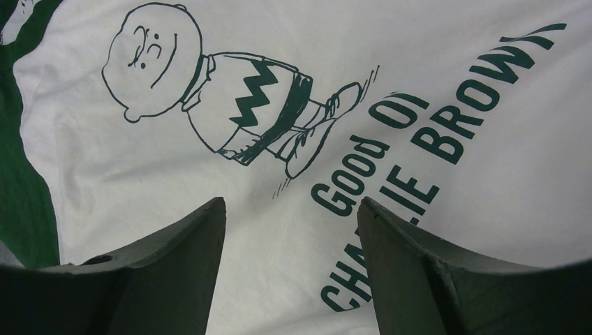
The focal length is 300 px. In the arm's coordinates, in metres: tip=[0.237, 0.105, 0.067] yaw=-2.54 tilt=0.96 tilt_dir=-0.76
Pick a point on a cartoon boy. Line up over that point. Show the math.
Cartoon boy: pixel (241, 92)
Spot straight below the gripper: (316, 196)
Gap right in the image ≈ -0.055 m
Gap up in the image ≈ 0.075 m
Image right, in the arm's axes = (cos(yaw), sin(yaw)) = (cos(-2.54), sin(-2.54)) = (-0.824, -0.566)
Image up, in the arm's axes = (-sin(yaw), cos(yaw)) = (0.566, -0.824)
Move = gap right × image right + gap up × image up = -0.055 × (-0.824, -0.566) + 0.075 × (0.566, -0.824) = (0.088, -0.031) m
New position = tip + move = (0.237, 0.105) + (0.088, -0.031) = (0.325, 0.074) m
Length of the move = √(0.088² + (-0.031)²) = 0.093 m
Lined up already (within 0.02 m)? 0.093 ≥ 0.02, so no
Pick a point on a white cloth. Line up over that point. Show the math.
White cloth: pixel (132, 174)
Spot straight below the gripper: (316, 196)
Gap right in the image ≈ -0.153 m
Gap up in the image ≈ 0.017 m
Image right, in the arm's axes = (cos(yaw), sin(yaw)) = (cos(-2.54), sin(-2.54)) = (-0.824, -0.566)
Image up, in the arm's axes = (-sin(yaw), cos(yaw)) = (0.566, -0.824)
Move = gap right × image right + gap up × image up = -0.153 × (-0.824, -0.566) + 0.017 × (0.566, -0.824) = (0.136, 0.073) m
New position = tip + move = (0.237, 0.105) + (0.136, 0.073) = (0.373, 0.178) m
Length of the move = √(0.136² + 0.073²) = 0.154 m
Lined up already (within 0.02 m)? 0.154 ≥ 0.02, so no
